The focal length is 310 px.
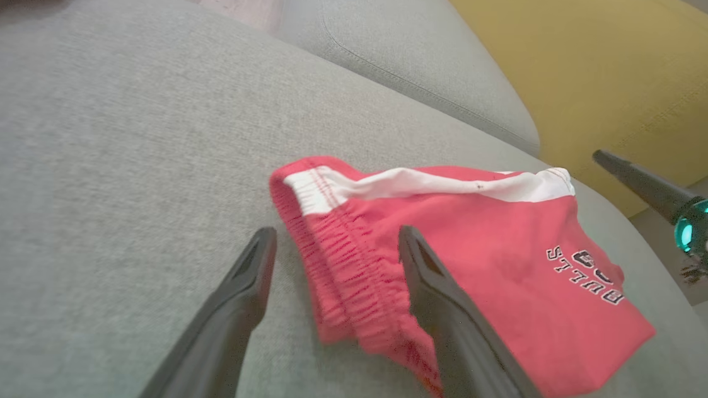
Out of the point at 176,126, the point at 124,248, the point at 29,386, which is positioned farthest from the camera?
the point at 176,126

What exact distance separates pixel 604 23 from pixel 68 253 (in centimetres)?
97.3

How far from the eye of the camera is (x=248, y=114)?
7.73 inches

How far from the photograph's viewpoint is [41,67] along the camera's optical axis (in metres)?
0.145

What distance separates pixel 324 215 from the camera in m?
0.131

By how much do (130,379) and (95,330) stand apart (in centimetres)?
2.1

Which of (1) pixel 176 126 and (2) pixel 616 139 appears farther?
(2) pixel 616 139

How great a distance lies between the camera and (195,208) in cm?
14.0

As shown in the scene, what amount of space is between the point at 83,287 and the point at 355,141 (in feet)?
0.595

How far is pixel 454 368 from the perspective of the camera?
66 mm

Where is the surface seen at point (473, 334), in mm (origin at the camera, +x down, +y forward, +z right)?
(29, 66, 26)

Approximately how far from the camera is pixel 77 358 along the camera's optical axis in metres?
0.091

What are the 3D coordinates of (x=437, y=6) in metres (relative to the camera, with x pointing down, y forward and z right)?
(-0.537, 0.882, 0.234)

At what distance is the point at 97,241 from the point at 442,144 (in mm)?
279

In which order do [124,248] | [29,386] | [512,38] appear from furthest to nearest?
[512,38]
[124,248]
[29,386]

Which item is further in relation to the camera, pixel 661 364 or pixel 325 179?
pixel 661 364

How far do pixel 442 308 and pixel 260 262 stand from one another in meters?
0.050

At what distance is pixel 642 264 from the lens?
0.409 m

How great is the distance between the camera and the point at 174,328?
0.110 metres

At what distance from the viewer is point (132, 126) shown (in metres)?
0.150

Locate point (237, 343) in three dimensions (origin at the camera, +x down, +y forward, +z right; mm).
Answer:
(34, 69, -27)

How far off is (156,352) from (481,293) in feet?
0.485

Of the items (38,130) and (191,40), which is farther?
(191,40)
